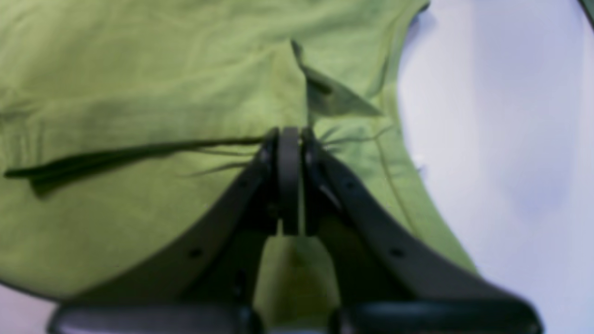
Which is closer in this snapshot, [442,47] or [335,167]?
[335,167]

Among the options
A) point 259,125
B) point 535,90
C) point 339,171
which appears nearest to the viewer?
point 339,171

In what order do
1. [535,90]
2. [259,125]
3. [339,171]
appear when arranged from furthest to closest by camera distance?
[535,90] → [259,125] → [339,171]

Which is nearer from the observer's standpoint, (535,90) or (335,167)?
(335,167)

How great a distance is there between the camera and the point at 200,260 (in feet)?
0.180

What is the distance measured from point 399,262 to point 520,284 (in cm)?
12.9

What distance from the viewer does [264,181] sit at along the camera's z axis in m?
0.090

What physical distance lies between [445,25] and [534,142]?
0.104 metres

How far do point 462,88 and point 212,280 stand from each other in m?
0.191

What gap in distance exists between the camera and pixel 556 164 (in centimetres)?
16.1

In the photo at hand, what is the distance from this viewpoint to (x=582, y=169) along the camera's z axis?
163 mm

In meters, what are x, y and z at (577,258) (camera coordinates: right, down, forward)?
(0.159, 0.052, 0.141)

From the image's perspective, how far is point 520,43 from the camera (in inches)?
7.72

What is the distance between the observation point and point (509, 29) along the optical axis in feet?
0.657

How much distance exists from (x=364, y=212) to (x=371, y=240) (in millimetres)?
11

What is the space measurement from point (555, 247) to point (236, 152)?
0.606 feet

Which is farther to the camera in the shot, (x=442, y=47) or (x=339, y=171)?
(x=442, y=47)

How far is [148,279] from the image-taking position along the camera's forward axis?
50 millimetres

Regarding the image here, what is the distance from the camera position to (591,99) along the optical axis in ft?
0.615

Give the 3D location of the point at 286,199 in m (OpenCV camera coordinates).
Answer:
(-0.004, 0.012, 0.095)

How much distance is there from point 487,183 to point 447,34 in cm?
11.5

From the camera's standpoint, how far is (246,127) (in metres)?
0.130

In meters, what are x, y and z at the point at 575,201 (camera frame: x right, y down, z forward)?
(0.171, 0.021, 0.153)
